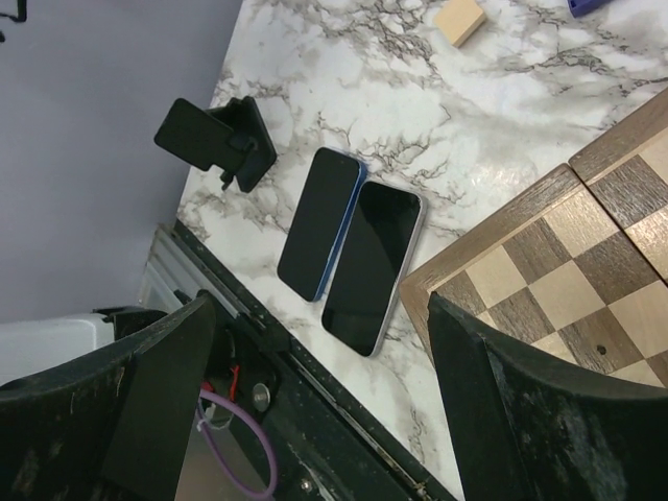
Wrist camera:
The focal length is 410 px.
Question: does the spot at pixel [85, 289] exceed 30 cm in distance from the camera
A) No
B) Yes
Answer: B

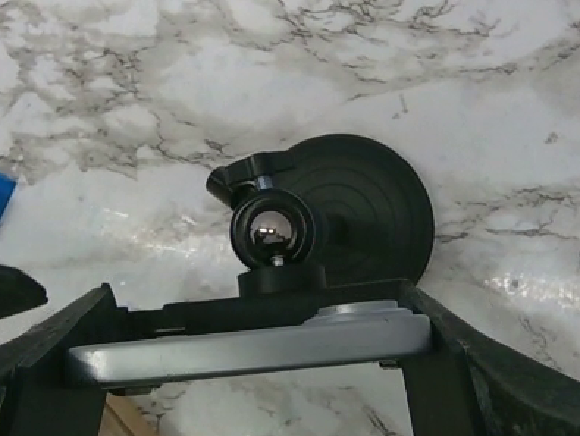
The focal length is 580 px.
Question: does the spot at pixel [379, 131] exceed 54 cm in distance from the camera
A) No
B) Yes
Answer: A

